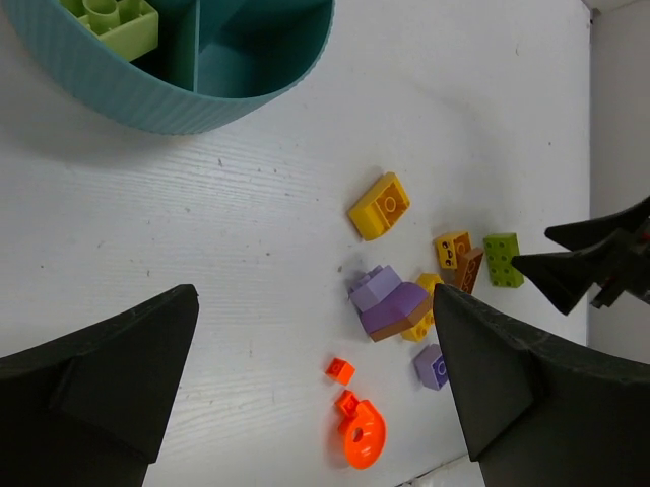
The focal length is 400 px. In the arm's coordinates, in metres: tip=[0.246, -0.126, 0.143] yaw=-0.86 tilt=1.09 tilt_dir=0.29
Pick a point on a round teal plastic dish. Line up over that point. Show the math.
Round teal plastic dish: pixel (224, 56)
Spot straight below the gripper: (189, 284)
Gap right in the picture ≈ 0.013 m
Gap up in the picture ≈ 0.148 m
Picture right, in the arm's axes = (cos(yaw), sin(yaw)) = (cos(-0.86), sin(-0.86)) = (0.652, -0.758)
Picture up, in the arm's axes = (-sin(yaw), cos(yaw)) = (0.758, 0.652)
Move = gap right × picture right + gap up × picture up = 0.013 × (0.652, -0.758) + 0.148 × (0.758, 0.652) = (0.121, 0.087) m
New position = tip + move = (0.246, -0.126) + (0.121, 0.087) = (0.367, -0.039) m
Distance to move = √(0.121² + 0.087²) = 0.149 m
Lined up before moving (within 0.02 m)? 0.149 ≥ 0.02, so no
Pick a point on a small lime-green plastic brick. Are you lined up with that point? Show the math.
Small lime-green plastic brick: pixel (502, 246)
Spot straight below the gripper: (189, 284)
Gap right in the picture ≈ 0.358 m
Gap up in the picture ≈ 0.035 m
Picture right, in the arm's axes = (cos(yaw), sin(yaw)) = (cos(-0.86), sin(-0.86)) = (0.652, -0.758)
Picture up, in the arm's axes = (-sin(yaw), cos(yaw)) = (0.758, 0.652)
Move = gap right × picture right + gap up × picture up = 0.358 × (0.652, -0.758) + 0.035 × (0.758, 0.652) = (0.260, -0.249) m
New position = tip + move = (0.246, -0.126) + (0.260, -0.249) = (0.506, -0.375) m
Distance to move = √(0.260² + (-0.249)²) = 0.360 m
Lined up (within 0.02 m)? 0.360 ≥ 0.02, so no
